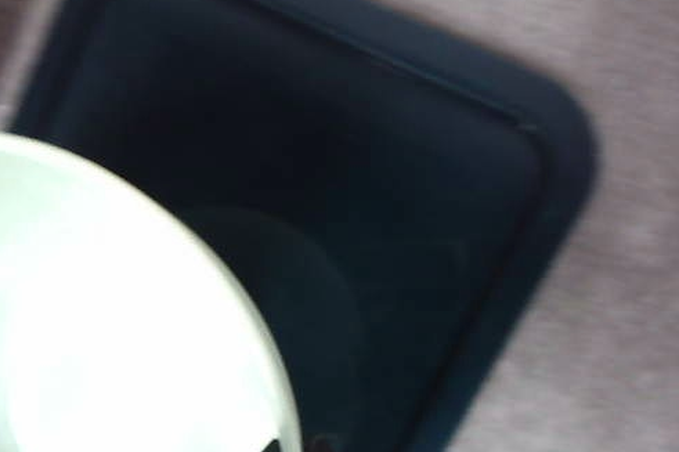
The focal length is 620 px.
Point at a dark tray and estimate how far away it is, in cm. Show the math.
Position in the image: (387, 179)
Opposite edges: (43, 56), (513, 320)
Size in pixels = √((513 - 43)² + (320 - 56)²) = 539 px
Actual size ≈ 15.6 cm
Depth = focal length × actual size / size in pixels = 620 × 15.6 / 539 = 17.9 cm
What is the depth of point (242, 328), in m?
0.101
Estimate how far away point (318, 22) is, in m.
0.170
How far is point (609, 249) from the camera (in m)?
0.167
